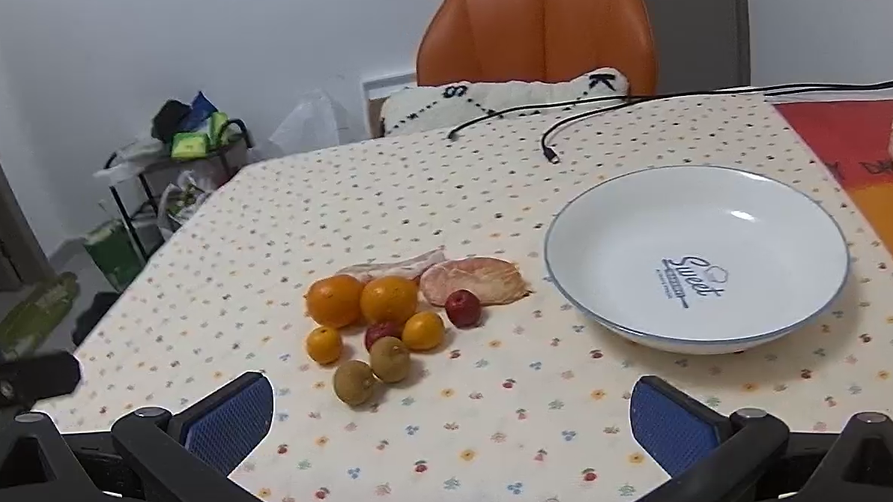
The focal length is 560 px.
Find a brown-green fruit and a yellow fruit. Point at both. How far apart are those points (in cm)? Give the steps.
Brown-green fruit: pixel (389, 353), depth ≈ 33.4 cm
Yellow fruit: pixel (389, 299), depth ≈ 37.4 cm
Gap across the image ≈ 2.9 cm
Depth gap = 37.4 - 33.4 = 4.0 cm
Distance = sqrt(gap across the image^2 + depth gap^2) = sqrt(2.9^2 + 4.0^2) = 4.9 cm
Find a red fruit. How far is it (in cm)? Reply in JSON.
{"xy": [464, 309], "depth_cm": 36.9}
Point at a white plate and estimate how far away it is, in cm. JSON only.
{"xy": [680, 258], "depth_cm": 37.7}
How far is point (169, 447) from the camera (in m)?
0.074
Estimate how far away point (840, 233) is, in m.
0.304
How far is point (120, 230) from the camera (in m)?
2.049
